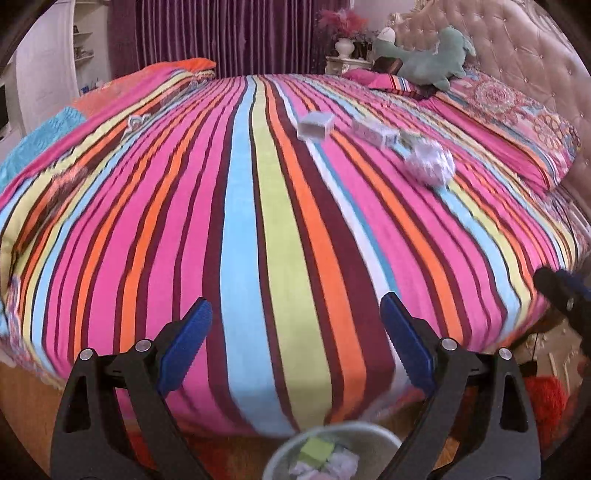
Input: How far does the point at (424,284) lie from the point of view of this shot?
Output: 17.0 cm
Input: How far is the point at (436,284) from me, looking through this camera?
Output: 17.0 cm
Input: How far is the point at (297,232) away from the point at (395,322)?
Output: 13.0 cm
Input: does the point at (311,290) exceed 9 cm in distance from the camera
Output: yes
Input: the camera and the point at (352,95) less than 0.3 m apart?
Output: no
